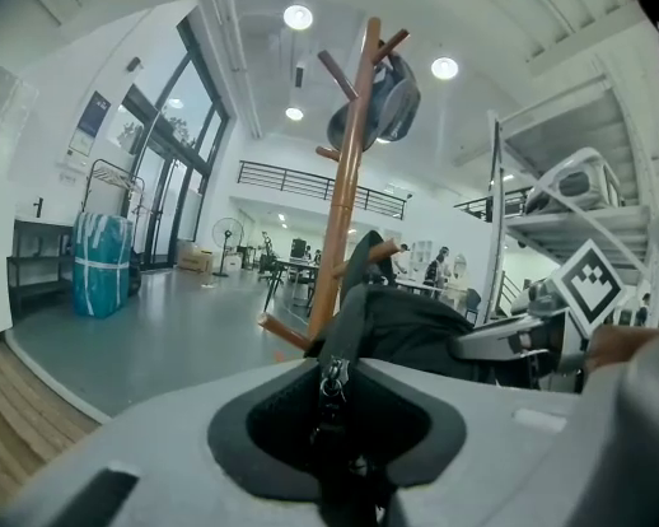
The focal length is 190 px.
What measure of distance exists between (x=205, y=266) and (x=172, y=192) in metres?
1.76

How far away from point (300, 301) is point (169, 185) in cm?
356.7

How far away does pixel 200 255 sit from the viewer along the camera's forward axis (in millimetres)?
3920

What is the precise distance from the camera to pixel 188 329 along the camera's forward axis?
1.56 m

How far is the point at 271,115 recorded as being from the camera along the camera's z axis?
4.93 m

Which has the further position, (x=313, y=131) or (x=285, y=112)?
(x=313, y=131)

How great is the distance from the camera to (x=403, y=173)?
627.2 cm

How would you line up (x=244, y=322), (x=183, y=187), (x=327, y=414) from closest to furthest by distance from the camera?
1. (x=327, y=414)
2. (x=244, y=322)
3. (x=183, y=187)

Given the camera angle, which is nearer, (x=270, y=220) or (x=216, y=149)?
(x=216, y=149)

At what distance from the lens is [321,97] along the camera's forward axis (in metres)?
4.22

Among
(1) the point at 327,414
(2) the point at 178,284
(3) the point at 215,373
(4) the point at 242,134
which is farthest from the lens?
(4) the point at 242,134

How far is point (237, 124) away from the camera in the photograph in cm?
466.6

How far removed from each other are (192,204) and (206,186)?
74.6 cm

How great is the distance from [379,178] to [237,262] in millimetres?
5438

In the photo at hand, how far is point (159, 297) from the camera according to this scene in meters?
2.00

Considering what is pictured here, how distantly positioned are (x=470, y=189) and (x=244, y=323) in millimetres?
7705

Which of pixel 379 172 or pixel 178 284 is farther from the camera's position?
pixel 379 172

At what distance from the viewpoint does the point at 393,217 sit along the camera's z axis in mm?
6154

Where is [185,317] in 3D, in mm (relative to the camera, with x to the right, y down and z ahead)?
(-1541, 572, 1739)

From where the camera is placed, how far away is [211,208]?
471.9 cm

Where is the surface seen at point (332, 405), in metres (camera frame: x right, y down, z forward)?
(0.002, 0.079, 0.093)

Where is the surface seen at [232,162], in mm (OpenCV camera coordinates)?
(-2968, -3095, 5151)

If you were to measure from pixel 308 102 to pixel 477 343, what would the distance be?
6.29 m
